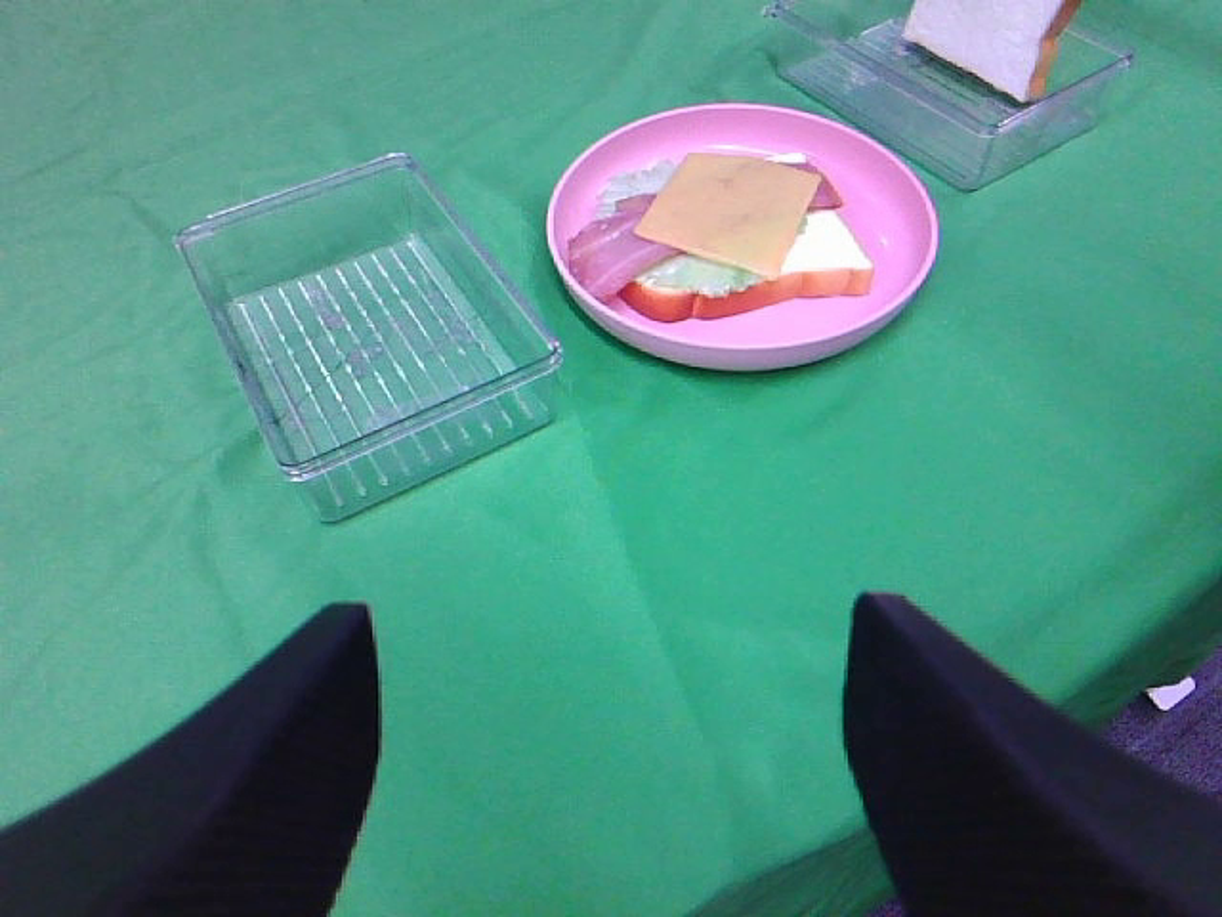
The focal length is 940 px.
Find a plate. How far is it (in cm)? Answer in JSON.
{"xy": [888, 211], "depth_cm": 53.6}
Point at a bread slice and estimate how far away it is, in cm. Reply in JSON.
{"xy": [1003, 39], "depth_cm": 61.5}
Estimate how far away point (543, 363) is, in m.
0.429
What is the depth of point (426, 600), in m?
0.402
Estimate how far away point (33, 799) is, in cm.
35.3
